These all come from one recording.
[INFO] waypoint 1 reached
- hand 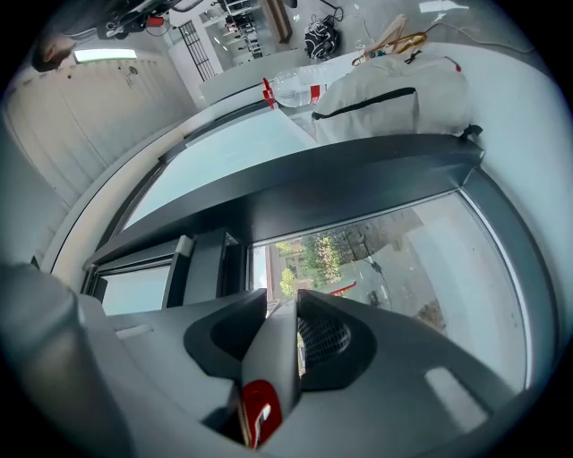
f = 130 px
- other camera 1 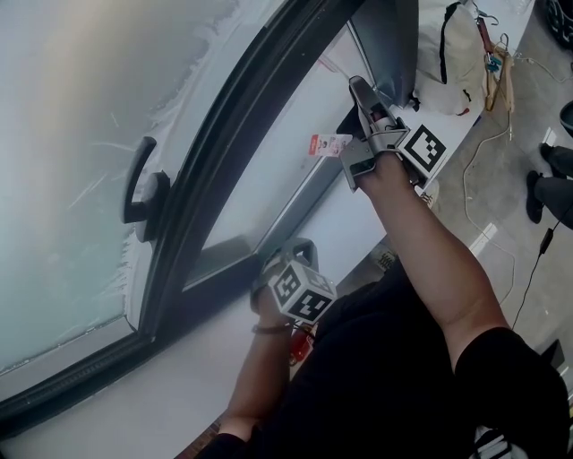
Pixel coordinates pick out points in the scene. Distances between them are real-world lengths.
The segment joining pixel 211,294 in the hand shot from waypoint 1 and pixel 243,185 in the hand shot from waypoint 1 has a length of 15.4cm.
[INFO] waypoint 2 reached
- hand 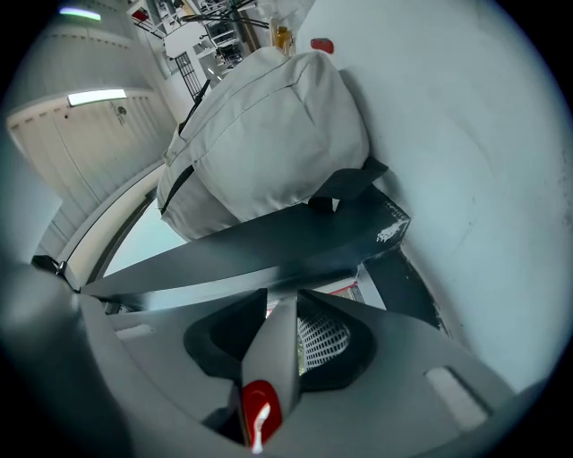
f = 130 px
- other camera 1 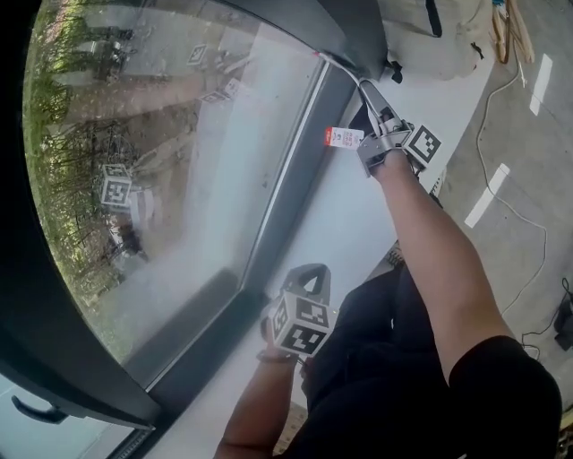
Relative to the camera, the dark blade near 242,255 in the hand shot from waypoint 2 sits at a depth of 14.1cm.
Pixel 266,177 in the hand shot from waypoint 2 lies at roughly 14.0cm from the camera.
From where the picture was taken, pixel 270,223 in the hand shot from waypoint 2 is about 15.9cm away.
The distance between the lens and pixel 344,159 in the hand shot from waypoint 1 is 16.6cm.
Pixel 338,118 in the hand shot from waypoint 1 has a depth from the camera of 22.5cm.
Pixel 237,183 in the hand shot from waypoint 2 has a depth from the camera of 15.2cm.
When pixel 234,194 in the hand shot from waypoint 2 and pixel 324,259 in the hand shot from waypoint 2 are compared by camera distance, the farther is pixel 234,194 in the hand shot from waypoint 2.
